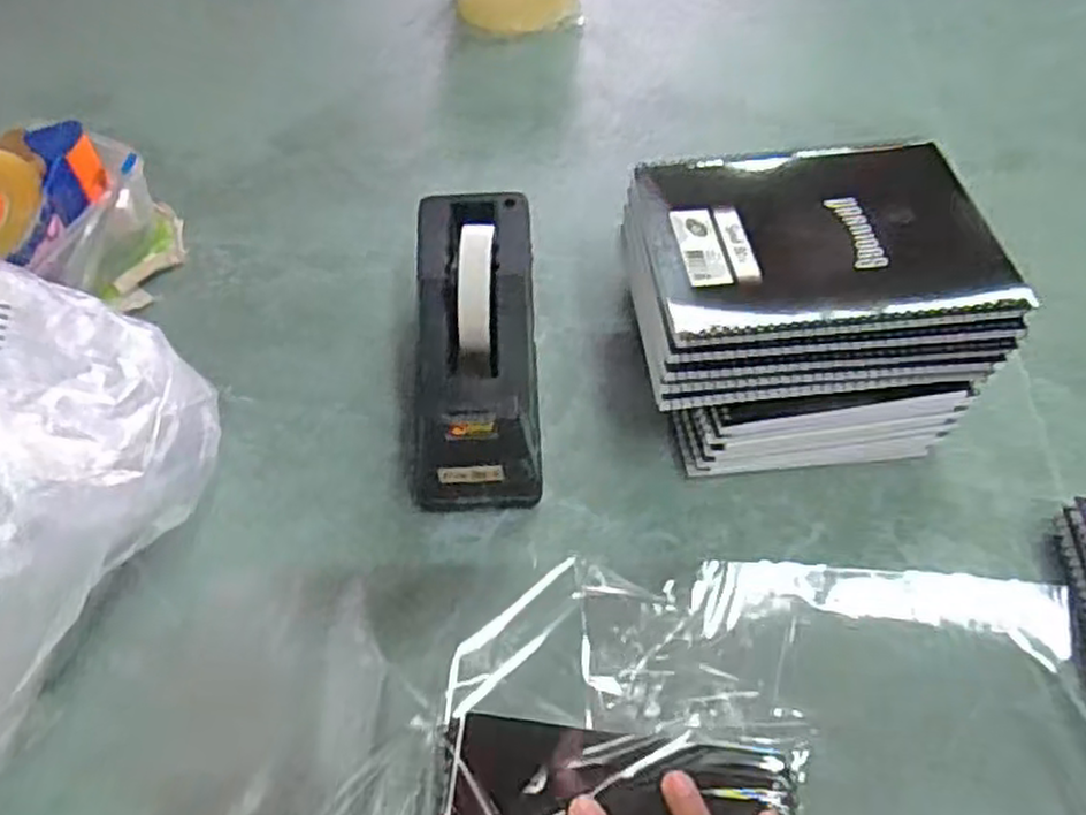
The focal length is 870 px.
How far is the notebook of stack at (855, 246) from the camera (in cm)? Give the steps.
Edge pixels: (648, 267), (997, 238)
Physical size ≈ 21.3 cm
Size in pixels = √((997 - 648)² + (267 - 238)²) = 350 px
Distance = focal length · physical size / size in pixels = 870 · 21.3 / 350 = 52.9 cm
